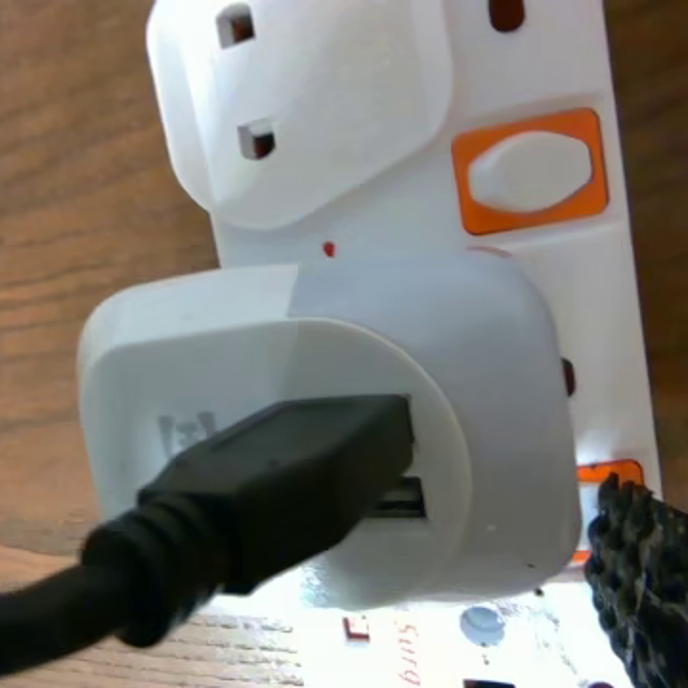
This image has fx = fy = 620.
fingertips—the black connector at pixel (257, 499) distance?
~56 mm.

